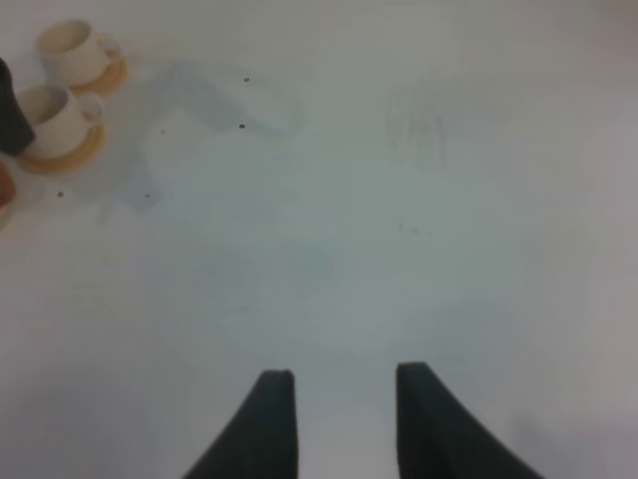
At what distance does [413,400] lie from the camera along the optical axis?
10.1cm

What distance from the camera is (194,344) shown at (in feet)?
0.943

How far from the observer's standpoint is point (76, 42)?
399mm

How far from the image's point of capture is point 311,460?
25.2 cm

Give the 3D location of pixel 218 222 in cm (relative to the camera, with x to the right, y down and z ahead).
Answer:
(-5.6, -1.0, 33.2)

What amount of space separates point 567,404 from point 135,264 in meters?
0.217

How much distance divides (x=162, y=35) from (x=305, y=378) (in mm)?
288

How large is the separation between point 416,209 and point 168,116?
6.62 inches

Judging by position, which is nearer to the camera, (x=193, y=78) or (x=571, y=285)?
(x=571, y=285)

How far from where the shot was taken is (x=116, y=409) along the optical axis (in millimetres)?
269

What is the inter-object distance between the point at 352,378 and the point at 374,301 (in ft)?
0.138

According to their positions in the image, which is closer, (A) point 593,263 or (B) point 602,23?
(A) point 593,263

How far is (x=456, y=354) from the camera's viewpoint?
0.920 ft

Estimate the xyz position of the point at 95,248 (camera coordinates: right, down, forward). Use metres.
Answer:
(-0.119, 0.005, 0.323)

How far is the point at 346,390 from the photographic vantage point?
0.270 metres

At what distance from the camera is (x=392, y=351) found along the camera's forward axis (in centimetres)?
28.2

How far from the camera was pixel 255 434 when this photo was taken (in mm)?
89

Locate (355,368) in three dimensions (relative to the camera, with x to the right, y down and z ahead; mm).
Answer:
(16, 58, 277)

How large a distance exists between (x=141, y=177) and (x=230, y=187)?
0.176 feet

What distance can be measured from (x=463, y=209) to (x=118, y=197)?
0.193 metres
